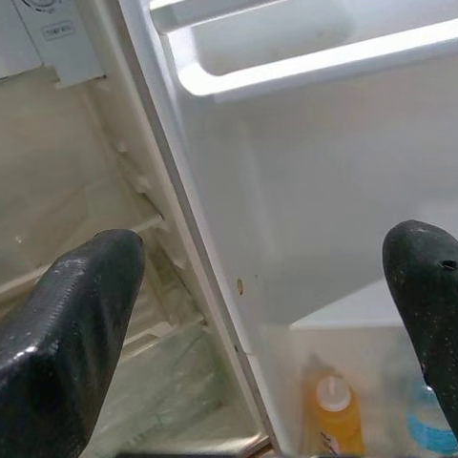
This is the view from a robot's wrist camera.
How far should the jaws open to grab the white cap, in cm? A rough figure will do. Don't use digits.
four centimetres
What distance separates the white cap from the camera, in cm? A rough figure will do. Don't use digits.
forty-three centimetres
